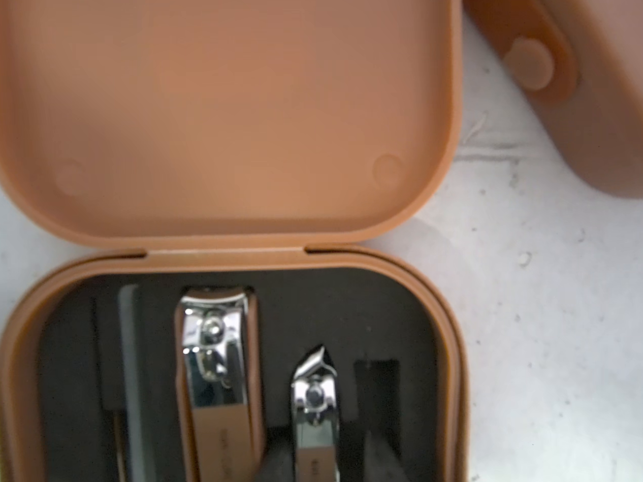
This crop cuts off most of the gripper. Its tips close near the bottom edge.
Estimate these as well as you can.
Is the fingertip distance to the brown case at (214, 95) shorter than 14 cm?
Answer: yes
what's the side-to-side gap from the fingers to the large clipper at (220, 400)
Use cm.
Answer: 2.5 cm to the left
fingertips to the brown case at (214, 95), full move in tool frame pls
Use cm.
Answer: 2.9 cm to the left; 8.4 cm up; 3.0 cm forward
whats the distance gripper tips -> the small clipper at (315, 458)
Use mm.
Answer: around 10 mm
